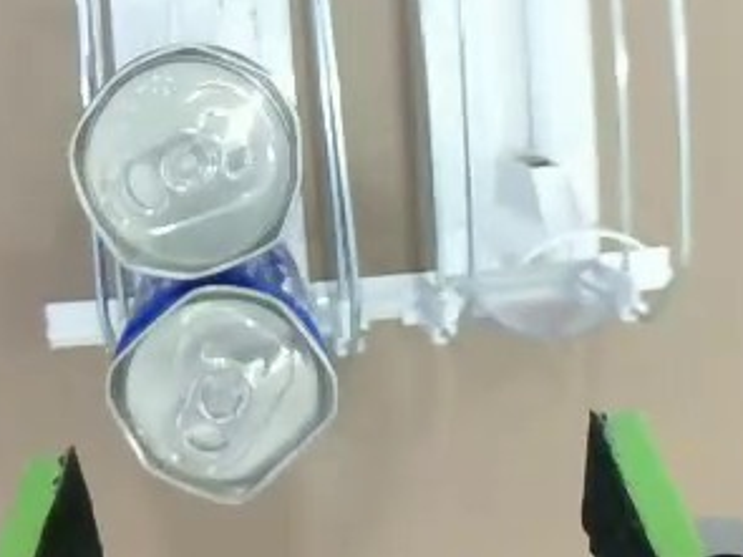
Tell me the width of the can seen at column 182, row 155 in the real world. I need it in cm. 5.0 centimeters
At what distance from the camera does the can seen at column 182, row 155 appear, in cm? 19.7 centimeters
